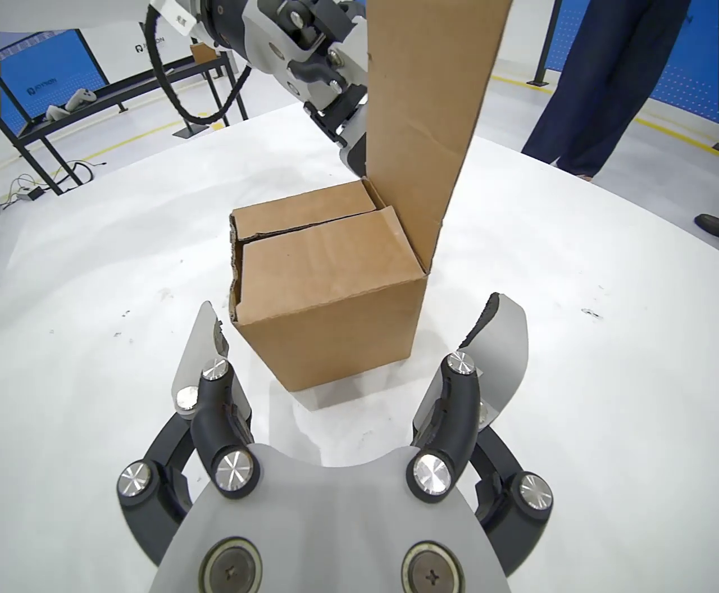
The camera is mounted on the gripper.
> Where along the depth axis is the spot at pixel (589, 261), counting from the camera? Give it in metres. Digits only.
0.190
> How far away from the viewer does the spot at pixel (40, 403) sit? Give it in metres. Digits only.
0.192
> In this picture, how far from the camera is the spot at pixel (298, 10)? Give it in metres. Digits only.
0.126
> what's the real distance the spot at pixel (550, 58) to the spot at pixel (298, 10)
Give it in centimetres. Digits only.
313.8
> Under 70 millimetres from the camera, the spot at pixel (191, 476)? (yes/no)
no
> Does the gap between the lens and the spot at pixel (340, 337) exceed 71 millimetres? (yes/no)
yes
